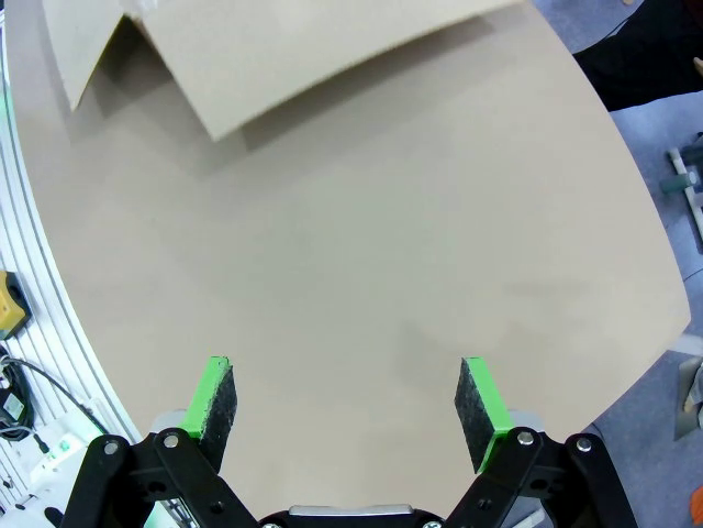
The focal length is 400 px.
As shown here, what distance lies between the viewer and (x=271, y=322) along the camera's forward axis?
1.185 feet

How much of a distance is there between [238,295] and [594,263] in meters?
0.33

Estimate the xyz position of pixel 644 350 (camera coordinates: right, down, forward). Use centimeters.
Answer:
(27.8, 6.9, 29.6)

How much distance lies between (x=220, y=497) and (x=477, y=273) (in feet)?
0.97

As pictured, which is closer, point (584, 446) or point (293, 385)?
point (584, 446)

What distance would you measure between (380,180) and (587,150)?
0.667 feet

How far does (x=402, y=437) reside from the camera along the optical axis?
33.2 centimetres

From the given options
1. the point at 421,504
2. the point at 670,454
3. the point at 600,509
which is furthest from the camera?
the point at 670,454

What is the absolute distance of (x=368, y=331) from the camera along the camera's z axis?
34.3 centimetres

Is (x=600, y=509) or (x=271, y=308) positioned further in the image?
(x=271, y=308)

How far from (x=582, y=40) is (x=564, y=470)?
1.64m

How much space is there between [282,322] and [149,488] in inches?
10.77

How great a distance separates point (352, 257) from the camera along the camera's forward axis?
35.1 centimetres

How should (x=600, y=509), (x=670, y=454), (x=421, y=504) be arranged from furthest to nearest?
(x=670, y=454) → (x=421, y=504) → (x=600, y=509)

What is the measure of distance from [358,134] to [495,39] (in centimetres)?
18.0

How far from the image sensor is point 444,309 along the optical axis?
332 mm

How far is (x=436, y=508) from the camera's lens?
0.32 metres

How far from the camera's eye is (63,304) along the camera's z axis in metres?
0.40

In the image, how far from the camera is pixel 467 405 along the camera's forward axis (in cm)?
12.5

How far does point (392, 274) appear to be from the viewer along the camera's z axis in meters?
0.34

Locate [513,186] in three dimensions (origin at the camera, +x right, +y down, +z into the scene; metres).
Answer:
(0.149, -0.080, 0.329)

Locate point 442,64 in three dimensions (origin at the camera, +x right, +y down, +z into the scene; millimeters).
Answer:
(95, -208, 349)

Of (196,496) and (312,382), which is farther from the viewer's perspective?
(312,382)
